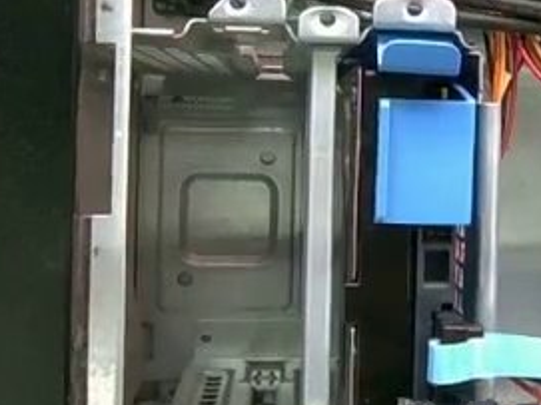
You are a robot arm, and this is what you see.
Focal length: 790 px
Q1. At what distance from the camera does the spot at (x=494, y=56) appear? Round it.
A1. approx. 25 centimeters

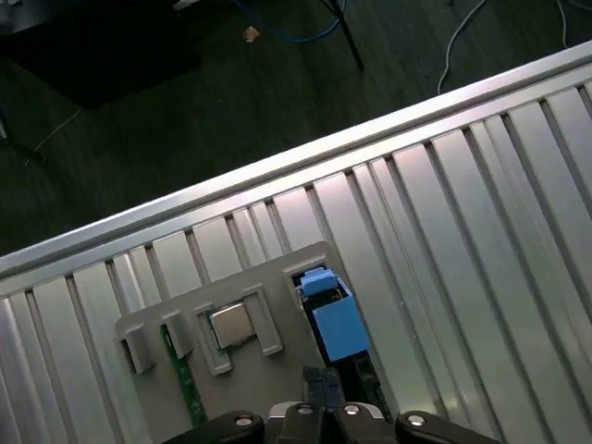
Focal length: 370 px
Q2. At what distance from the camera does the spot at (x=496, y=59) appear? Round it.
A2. approx. 121 centimeters

